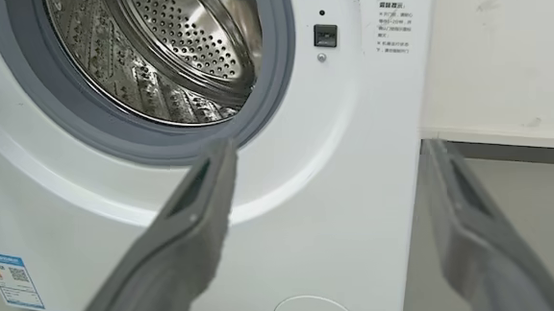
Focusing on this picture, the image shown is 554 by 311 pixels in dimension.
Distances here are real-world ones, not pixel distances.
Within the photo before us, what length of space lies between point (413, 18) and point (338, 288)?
1.149 feet

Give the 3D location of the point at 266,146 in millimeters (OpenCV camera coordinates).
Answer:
(-12, -11, 530)

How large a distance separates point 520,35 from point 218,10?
2.004 feet

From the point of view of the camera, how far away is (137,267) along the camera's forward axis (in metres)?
0.081

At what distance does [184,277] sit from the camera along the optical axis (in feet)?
0.279

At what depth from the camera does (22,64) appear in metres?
0.558

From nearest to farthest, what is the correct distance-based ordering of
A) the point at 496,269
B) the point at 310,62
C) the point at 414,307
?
the point at 496,269 → the point at 310,62 → the point at 414,307

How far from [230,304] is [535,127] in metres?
0.783

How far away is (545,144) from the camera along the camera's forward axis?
1026 mm

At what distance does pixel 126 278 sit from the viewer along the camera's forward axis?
0.260ft

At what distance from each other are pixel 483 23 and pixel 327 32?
63.8 centimetres

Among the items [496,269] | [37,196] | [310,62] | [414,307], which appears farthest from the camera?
[414,307]

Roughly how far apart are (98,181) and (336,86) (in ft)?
1.095

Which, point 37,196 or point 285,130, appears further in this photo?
point 37,196

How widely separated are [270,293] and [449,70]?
646 mm

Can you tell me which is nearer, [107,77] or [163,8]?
[107,77]

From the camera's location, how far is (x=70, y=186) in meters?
0.628

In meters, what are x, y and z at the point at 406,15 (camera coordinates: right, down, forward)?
(0.111, -0.122, 0.398)

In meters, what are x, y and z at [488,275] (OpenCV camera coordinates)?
(0.035, 0.020, 0.077)

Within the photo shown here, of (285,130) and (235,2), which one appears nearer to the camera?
(285,130)

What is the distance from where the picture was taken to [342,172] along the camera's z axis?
0.501 meters

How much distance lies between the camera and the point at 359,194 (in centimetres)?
51.0

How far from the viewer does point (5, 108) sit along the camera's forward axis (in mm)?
596
